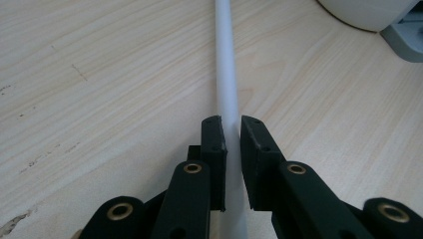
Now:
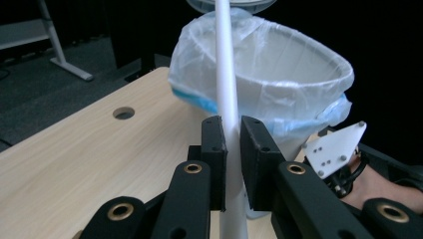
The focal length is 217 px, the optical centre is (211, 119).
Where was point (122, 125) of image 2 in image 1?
out of view
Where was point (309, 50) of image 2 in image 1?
out of view
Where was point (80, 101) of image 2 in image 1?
out of view
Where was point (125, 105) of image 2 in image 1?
out of view
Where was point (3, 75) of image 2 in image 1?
out of view
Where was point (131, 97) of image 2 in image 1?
out of view
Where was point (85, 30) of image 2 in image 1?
out of view
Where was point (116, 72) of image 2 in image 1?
out of view
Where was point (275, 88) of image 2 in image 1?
out of view
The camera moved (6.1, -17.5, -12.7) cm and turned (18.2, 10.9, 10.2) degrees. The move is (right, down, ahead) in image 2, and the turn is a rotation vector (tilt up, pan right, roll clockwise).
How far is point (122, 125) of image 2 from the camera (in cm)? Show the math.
Same point in image 1: out of view, so can't triangulate
Estimated depth ≈ 47.7 cm
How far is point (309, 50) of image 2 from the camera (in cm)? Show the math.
Same point in image 1: out of view, so can't triangulate
Estimated depth ≈ 32.2 cm
